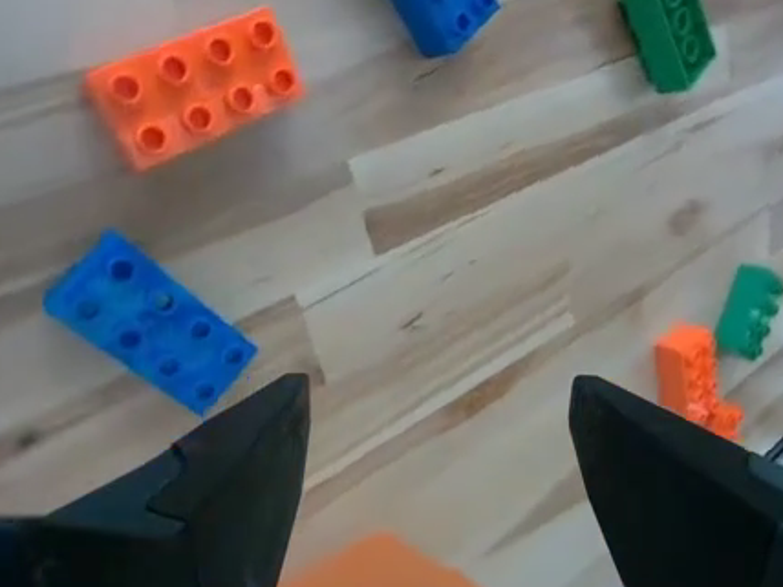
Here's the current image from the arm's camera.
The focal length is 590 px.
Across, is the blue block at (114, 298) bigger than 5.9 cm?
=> no
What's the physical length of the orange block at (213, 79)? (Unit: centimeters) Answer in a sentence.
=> The longest visible dimension of the orange block at (213, 79) is 6.4 cm.
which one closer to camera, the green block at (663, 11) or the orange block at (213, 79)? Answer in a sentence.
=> Weighing the green block at (663, 11) against the orange block at (213, 79) for camera distance, the nearer is the orange block.
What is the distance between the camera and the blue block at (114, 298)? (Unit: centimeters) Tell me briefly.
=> The blue block at (114, 298) sits 19.0 cm from the camera.
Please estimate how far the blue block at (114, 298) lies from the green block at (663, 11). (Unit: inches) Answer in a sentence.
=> distance from the blue block at (114, 298) to the green block at (663, 11) is roughly 11.7 in
